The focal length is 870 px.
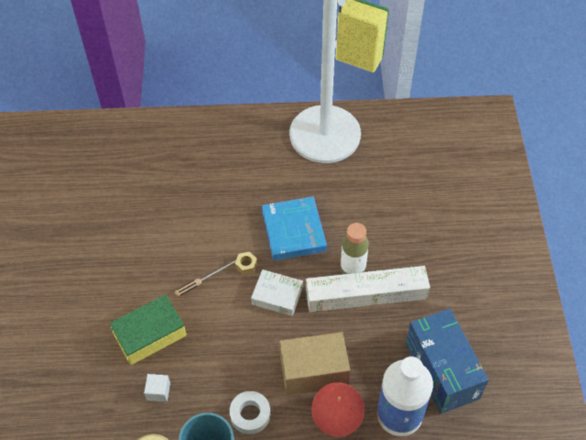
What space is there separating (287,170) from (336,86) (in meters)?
1.34

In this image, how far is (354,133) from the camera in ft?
5.32

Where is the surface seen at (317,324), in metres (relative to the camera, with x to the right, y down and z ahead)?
(0.039, 0.171, 1.419)

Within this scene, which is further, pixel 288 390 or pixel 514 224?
pixel 514 224

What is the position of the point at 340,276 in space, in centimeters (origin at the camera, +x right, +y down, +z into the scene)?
(7.7, 9.2, 142.4)

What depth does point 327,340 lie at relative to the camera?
1.33 m

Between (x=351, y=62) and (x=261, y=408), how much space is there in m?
0.54

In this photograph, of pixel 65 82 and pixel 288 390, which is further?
pixel 65 82

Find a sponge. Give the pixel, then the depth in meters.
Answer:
(147, 329), 1.373 meters

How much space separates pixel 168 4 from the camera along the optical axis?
122.10 inches

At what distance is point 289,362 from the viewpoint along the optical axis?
131.5 centimetres

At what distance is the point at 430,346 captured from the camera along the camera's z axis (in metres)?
1.31

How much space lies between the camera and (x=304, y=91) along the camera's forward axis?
2871mm

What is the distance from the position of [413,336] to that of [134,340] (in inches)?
17.09

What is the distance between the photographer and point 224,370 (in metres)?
1.38

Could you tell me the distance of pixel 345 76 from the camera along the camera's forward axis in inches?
114.40

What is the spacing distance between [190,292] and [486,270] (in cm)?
49.9

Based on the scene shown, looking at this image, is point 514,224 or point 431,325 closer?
point 431,325
